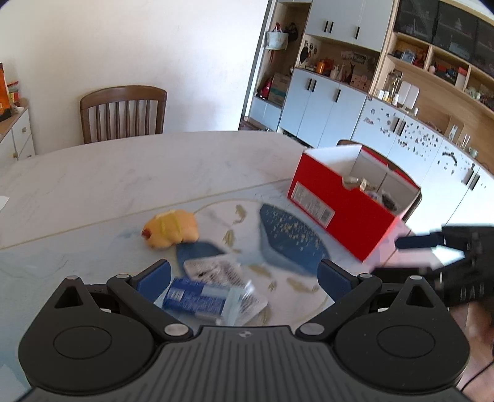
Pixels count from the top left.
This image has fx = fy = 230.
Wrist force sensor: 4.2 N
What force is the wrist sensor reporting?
The wrist sensor is reporting a force of 4.2 N.

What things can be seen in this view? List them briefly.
Table, red box, yellow toy, plastic packets, chair, white cabinets, shelves, black gripper

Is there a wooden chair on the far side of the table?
Yes, there is a brown wooden chair behind the table.

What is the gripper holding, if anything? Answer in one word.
Nothing

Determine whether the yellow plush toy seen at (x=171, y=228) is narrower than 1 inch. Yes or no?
No

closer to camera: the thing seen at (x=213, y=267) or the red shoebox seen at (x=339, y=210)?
The thing seen at (x=213, y=267)

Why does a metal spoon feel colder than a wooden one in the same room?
Metal conducts heat away from your hand faster than wood does.

